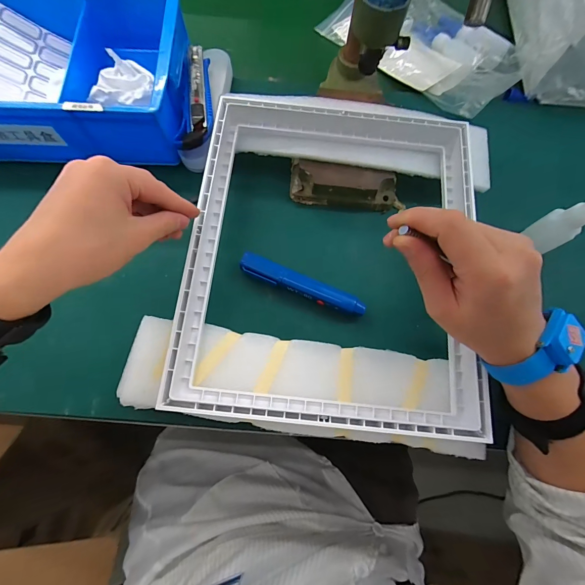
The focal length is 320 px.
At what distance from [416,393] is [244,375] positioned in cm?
15.9

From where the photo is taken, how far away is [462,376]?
0.296 metres

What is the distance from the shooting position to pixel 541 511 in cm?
28.3

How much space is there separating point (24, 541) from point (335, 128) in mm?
758

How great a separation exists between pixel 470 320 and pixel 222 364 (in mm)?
209

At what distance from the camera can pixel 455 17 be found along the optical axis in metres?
0.466

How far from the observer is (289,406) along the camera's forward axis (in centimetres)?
28.1

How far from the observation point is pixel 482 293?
0.198 m

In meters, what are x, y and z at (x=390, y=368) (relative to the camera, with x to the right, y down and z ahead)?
(0.092, 0.071, 0.302)

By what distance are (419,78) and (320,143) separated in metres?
0.199

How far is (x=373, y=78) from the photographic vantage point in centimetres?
40.0

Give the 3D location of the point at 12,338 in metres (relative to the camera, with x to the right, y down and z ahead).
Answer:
(-0.181, 0.030, 0.208)

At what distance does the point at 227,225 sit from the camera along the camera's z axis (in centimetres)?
38.3

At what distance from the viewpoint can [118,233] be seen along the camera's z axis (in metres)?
0.222

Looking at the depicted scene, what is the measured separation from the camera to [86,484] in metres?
0.682

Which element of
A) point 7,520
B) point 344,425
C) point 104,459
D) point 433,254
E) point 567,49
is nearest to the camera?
point 433,254

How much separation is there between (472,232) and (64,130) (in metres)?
0.409

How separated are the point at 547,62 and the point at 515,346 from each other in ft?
1.297

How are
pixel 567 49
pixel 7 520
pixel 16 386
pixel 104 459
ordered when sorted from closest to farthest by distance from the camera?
pixel 16 386
pixel 567 49
pixel 7 520
pixel 104 459

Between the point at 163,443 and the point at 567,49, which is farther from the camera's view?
the point at 163,443

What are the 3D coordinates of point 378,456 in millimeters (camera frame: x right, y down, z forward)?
(139, 265, 517)

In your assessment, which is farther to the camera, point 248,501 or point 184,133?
point 248,501

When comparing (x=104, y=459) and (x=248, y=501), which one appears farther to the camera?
(x=104, y=459)
